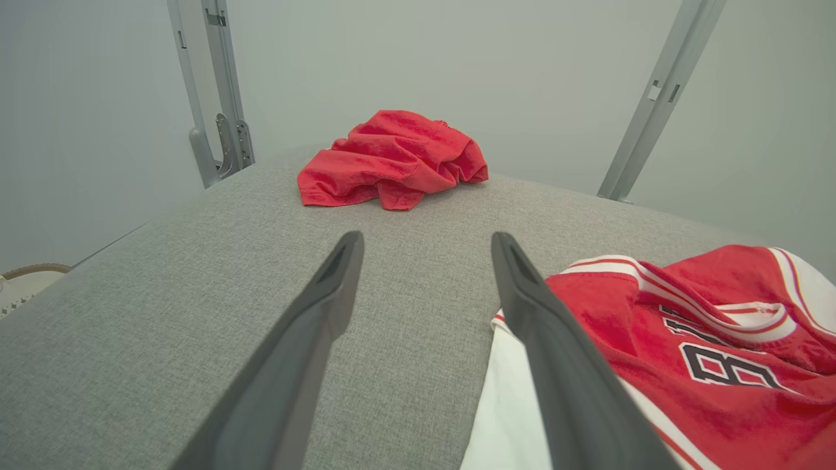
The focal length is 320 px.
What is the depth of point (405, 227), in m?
0.32
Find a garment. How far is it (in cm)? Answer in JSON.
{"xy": [405, 157], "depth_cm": 32.6}
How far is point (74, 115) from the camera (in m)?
0.52
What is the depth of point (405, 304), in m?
0.24
